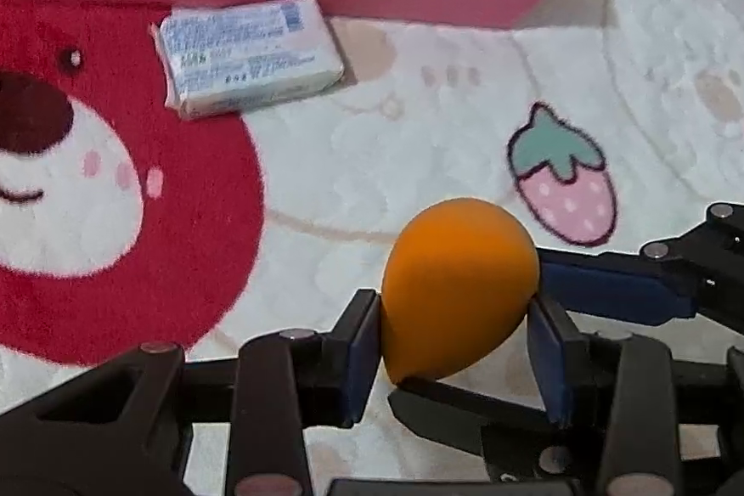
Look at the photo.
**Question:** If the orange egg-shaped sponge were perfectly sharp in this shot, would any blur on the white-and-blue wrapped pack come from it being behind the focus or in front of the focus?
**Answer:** behind the focus

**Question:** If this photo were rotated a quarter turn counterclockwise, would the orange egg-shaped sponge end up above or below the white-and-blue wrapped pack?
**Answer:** above

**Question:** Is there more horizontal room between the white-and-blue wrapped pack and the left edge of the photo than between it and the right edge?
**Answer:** no

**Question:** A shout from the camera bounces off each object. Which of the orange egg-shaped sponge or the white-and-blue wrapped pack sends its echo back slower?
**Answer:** the white-and-blue wrapped pack

